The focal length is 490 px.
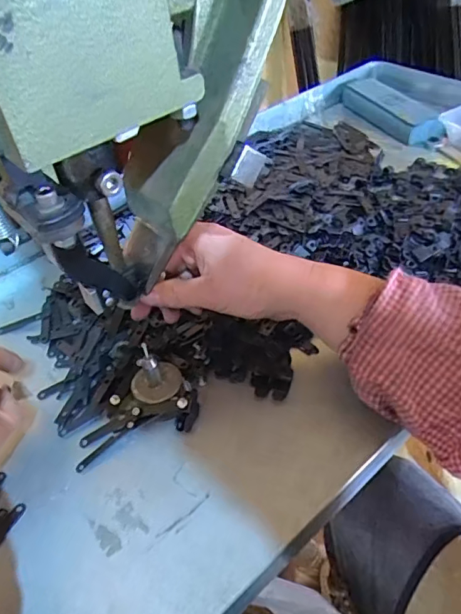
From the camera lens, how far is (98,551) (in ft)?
1.030

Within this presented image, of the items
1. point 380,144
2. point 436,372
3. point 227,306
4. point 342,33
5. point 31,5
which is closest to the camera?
point 31,5

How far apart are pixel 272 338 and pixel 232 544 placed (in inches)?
6.71

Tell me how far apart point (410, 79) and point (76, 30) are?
65.6 cm

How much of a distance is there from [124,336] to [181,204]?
7.56 inches

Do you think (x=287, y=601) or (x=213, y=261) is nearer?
(x=213, y=261)

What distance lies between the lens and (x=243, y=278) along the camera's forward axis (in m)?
0.340

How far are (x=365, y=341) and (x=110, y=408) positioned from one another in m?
0.204

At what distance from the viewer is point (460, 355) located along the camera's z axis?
31.8 centimetres

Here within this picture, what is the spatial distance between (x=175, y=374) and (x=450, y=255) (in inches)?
11.10

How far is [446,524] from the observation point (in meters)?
0.488

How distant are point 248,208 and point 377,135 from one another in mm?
262

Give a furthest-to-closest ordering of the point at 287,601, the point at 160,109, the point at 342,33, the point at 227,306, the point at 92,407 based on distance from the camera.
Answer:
1. the point at 342,33
2. the point at 287,601
3. the point at 92,407
4. the point at 227,306
5. the point at 160,109

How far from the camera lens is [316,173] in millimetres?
580

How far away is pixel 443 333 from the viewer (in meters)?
0.324

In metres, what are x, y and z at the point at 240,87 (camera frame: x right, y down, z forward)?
(0.005, -0.109, 0.241)

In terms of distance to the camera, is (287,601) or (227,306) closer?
(227,306)

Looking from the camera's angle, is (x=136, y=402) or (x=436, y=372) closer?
(x=436, y=372)

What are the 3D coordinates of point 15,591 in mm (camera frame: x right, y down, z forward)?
(-134, 177, 302)

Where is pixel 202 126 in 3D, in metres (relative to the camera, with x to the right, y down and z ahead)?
(-0.014, -0.093, 0.252)

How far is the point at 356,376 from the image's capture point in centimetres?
33.8

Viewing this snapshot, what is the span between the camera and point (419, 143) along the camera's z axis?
2.119 feet

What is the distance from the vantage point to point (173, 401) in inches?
14.59
